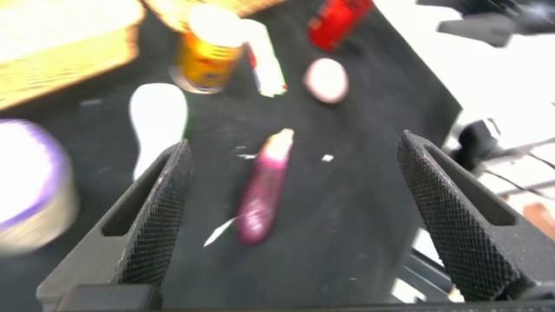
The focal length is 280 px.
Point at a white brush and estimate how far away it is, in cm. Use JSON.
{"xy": [159, 111], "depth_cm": 30.4}
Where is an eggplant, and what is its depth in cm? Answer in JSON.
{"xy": [258, 204], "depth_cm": 29.9}
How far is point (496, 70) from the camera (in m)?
0.686
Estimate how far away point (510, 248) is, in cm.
6.9
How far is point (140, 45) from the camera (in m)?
0.351
